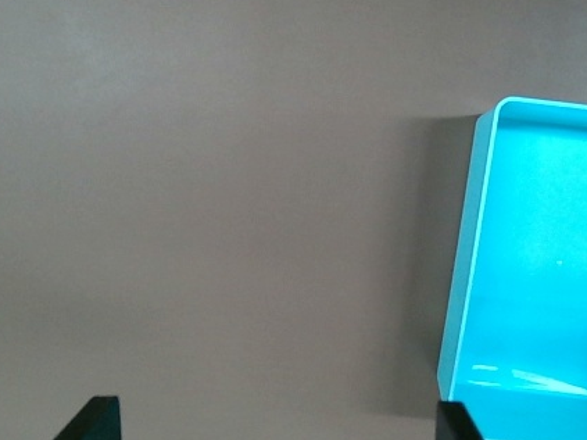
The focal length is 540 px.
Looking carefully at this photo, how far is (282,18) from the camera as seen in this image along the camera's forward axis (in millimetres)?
556

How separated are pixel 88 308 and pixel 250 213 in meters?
0.220

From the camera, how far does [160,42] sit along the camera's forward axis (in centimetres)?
57.0

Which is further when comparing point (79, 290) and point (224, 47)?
point (79, 290)

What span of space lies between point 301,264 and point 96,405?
0.456m

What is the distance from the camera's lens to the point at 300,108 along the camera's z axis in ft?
1.867

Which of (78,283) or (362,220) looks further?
(78,283)

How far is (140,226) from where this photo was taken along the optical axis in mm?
605

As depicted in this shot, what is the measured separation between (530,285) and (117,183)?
18.43 inches

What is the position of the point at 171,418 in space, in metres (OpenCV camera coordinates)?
(-0.143, 0.234, 0.640)

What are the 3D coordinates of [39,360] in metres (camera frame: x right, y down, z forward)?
(-0.297, 0.164, 0.642)

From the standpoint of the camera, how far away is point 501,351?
59.3 cm

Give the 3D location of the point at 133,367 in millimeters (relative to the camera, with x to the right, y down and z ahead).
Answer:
(-185, 171, 633)

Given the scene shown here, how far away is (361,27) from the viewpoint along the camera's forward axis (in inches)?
21.67

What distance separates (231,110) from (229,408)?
0.342 m

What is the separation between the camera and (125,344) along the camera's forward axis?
62.9 cm

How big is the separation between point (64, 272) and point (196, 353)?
17.5 centimetres

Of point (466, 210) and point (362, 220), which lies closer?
point (466, 210)

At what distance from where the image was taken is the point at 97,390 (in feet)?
2.104

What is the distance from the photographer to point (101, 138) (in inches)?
23.32

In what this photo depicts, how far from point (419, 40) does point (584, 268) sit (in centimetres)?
30.4
